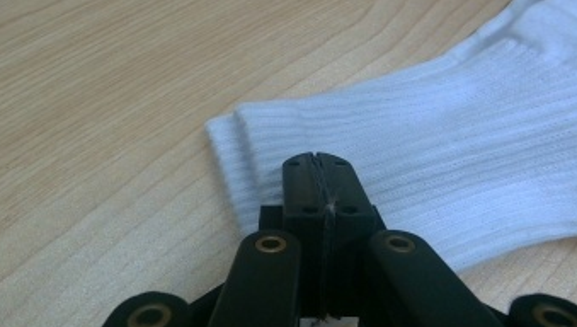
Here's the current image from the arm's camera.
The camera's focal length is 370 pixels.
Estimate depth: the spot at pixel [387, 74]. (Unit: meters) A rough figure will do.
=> Estimated at 0.14 meters.
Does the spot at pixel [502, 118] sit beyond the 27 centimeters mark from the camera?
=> no
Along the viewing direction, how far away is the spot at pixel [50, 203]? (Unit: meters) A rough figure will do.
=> 0.12 meters.
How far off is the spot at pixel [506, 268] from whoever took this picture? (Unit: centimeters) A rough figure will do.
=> About 10 centimeters from the camera.
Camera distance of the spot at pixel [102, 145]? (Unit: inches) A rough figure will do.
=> Depth: 5 inches.
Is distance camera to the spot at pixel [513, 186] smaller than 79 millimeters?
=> no
